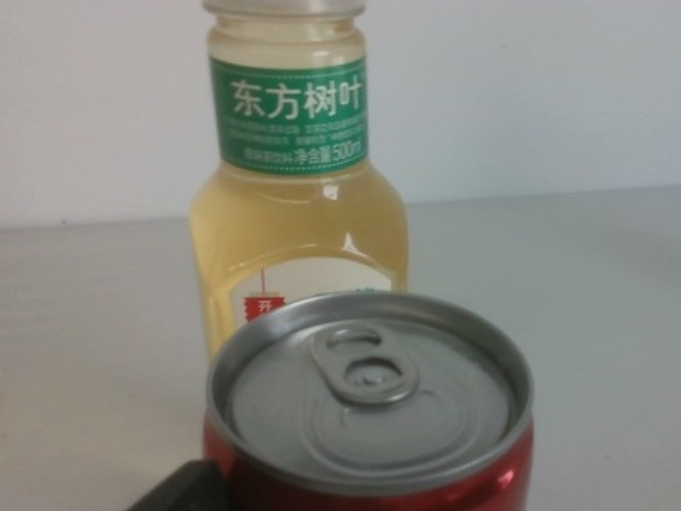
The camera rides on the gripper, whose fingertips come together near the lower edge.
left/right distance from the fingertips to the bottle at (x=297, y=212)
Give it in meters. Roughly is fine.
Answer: left by 0.04
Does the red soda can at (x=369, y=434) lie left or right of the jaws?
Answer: left
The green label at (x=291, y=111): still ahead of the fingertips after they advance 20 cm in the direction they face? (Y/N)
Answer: N
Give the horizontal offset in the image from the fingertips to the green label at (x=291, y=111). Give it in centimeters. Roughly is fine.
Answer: left by 4
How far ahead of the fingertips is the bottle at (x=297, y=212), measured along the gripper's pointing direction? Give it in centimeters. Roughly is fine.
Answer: 10
